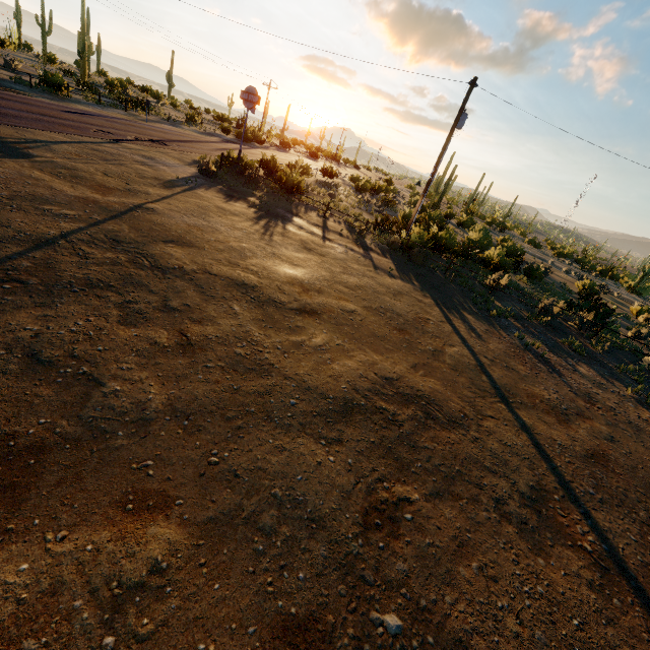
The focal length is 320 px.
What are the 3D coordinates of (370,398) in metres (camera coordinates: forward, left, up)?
(6.02, -0.84, -1.36)

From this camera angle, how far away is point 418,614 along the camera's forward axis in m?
3.36

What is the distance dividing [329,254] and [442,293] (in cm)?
514

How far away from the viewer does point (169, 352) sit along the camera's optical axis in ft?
17.6

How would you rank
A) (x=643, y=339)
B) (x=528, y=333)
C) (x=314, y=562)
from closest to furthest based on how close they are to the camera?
1. (x=314, y=562)
2. (x=528, y=333)
3. (x=643, y=339)

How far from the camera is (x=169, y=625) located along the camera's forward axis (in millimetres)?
2697

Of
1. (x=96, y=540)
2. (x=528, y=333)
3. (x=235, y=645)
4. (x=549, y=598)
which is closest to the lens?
(x=235, y=645)

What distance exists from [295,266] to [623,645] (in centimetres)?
976

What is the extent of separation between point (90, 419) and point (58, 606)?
1.89 metres

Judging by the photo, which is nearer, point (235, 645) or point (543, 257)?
point (235, 645)

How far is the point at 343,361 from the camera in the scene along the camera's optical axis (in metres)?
6.80

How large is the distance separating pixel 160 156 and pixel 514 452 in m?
20.5

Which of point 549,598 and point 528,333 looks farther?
point 528,333

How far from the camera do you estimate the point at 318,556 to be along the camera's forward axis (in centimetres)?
349

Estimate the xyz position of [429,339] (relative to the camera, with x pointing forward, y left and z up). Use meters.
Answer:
(9.27, -2.97, -0.42)

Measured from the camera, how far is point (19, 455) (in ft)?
11.1

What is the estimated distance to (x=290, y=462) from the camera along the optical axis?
171 inches

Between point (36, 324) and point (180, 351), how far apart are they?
2.04m

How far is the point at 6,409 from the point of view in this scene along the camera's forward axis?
147 inches

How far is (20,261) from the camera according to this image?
19.6ft

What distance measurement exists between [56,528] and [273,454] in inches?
88.8

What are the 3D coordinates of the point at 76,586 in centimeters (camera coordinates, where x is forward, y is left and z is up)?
(270, 206, -217)

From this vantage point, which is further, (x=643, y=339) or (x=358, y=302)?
(x=643, y=339)
